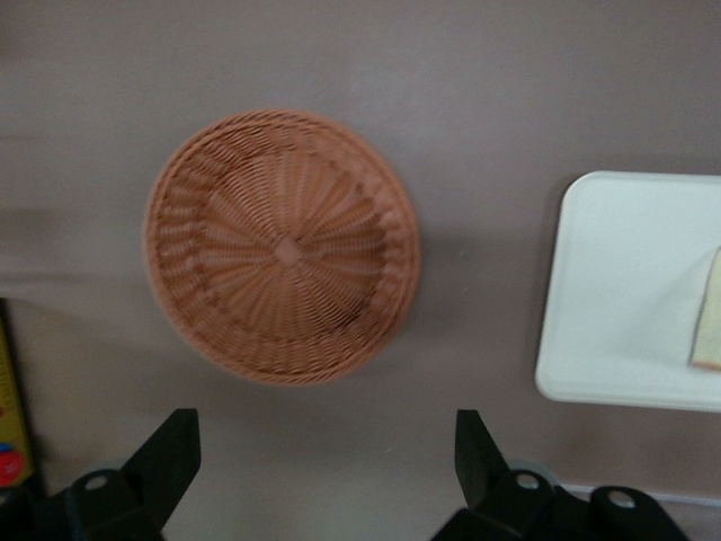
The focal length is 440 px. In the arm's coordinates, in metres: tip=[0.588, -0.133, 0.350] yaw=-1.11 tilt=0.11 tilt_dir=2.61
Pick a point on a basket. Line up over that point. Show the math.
Basket: pixel (284, 250)
Where the gripper would land: (377, 256)
Gap right in the image ~ -0.106 m
Gap up in the image ~ 0.006 m
Image right, in the arm's axes = (cos(yaw), sin(yaw)) = (cos(-1.11), sin(-1.11)) = (0.445, -0.896)
Image up, in the arm's axes = (-sin(yaw), cos(yaw)) = (0.896, 0.445)
Move = gap right * image right + gap up * image up = -0.106 * (0.445, -0.896) + 0.006 * (0.896, 0.445) = (-0.042, 0.098) m
Goal = tip + move = (0.588, -0.133) + (-0.042, 0.098) = (0.546, -0.035) m
Length of the move = sqrt((-0.042)**2 + 0.098**2) = 0.107 m
Lined up before the move (within 0.02 m)? 0.107 >= 0.02, so no
